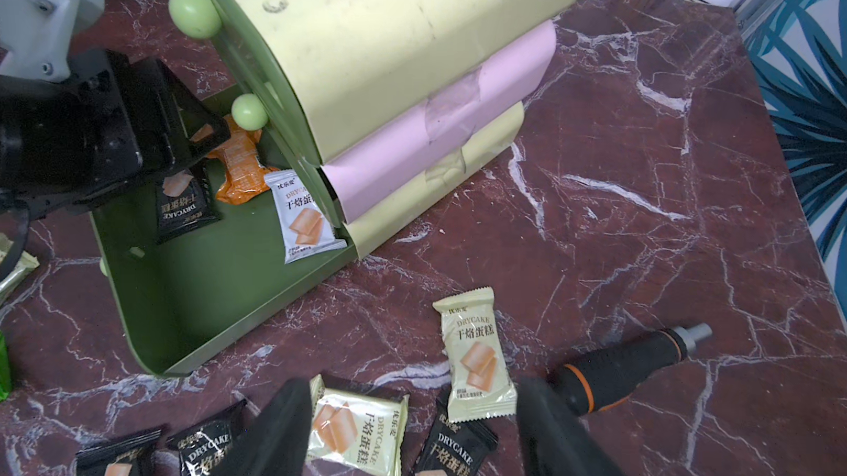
Sorting the white packet at (x=307, y=232) and the cream packet at (x=485, y=396) by pixel row counted from the top, largest first, which ends up first in the list: the white packet at (x=307, y=232) or the cream packet at (x=485, y=396)?
=> the cream packet
With the origin at the white packet at (x=307, y=232) and x increasing to the left in the image, is the cream packet at (x=485, y=396)'s x coordinate negative or positive?
=> negative
After rotating the image 180 degrees, does the cream packet at (x=485, y=396) appear to the left of the white packet at (x=307, y=232)?
=> yes
Which of the black packet at (x=202, y=443) or the white packet at (x=307, y=232) would a wiper moving downward from the image's top border reach sooner?
=> the white packet
Suppose a grasp at the current spot misses the black packet at (x=202, y=443). Seen from the camera, which side of the black packet at (x=202, y=443) did the empty grasp land on, right or left?
=> right
